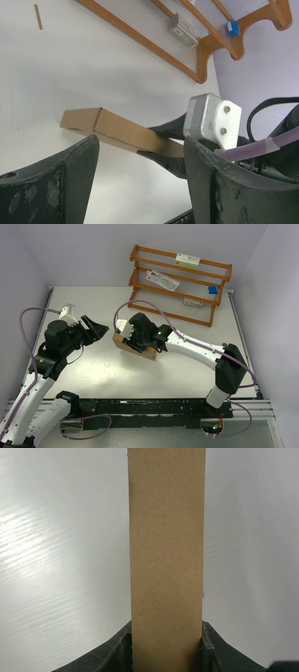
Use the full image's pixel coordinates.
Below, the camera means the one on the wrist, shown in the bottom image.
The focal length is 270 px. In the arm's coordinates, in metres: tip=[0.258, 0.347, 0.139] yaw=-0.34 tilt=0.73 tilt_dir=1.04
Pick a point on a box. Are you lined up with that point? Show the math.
Box: at (166, 569)
Where the gripper would land if lowered straight down: (170, 625)
Gap right in the picture ≈ -0.006 m
Gap up in the picture ≈ 0.034 m
Picture right, in the arm's axes = (cos(yaw), sin(yaw)) = (cos(-0.34), sin(-0.34)) = (0.943, -0.333)
Picture up, in the arm's axes = (-sin(yaw), cos(yaw)) = (0.333, 0.943)
Move = gap right · picture right + gap up · picture up = -0.006 · (0.943, -0.333) + 0.034 · (0.333, 0.943) = (0.006, 0.034) m
New position = tip + move = (0.258, 0.347) + (0.006, 0.034) = (0.264, 0.381) m
Distance to move = √(0.006² + 0.034²) = 0.035 m
Lined up (within 0.02 m)? 0.035 ≥ 0.02, so no
